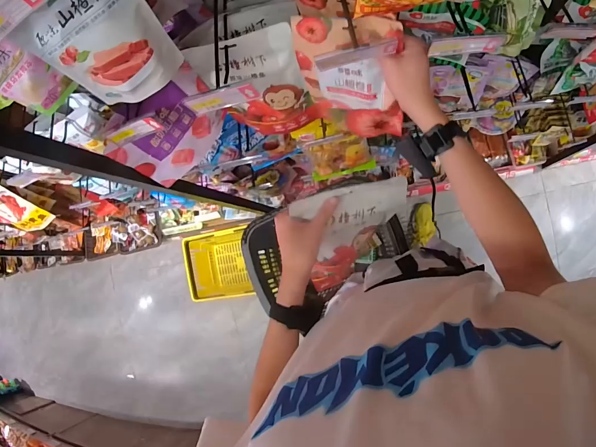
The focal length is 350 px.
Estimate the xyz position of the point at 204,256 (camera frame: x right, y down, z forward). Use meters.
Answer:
(-0.446, 0.155, 1.612)

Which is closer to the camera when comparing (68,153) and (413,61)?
(413,61)

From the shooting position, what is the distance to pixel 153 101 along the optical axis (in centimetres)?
50.6

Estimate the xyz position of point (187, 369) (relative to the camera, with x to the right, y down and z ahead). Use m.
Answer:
(-0.632, 0.814, 1.768)

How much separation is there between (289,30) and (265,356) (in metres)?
0.47

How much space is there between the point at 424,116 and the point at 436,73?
36.5 cm

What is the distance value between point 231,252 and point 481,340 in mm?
1536

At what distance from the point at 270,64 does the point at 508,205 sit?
402 mm

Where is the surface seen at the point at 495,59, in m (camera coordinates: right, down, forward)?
(0.447, -0.377, 0.643)

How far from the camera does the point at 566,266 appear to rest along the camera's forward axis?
4.301 ft

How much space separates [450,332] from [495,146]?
1.24 m

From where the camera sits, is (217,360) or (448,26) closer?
(448,26)

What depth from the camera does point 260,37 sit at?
45.4cm

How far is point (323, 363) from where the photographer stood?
1.085ft

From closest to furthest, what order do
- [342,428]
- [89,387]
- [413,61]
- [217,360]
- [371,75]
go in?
[342,428] → [413,61] → [371,75] → [217,360] → [89,387]

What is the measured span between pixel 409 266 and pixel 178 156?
449mm

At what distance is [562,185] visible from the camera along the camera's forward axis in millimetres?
1298

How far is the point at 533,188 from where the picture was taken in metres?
1.34

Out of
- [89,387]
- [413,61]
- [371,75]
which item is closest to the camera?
[413,61]

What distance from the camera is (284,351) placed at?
49.2cm

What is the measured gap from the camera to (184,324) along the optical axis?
1748 millimetres

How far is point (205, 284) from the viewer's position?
1.57 metres

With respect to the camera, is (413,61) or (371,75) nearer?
(413,61)
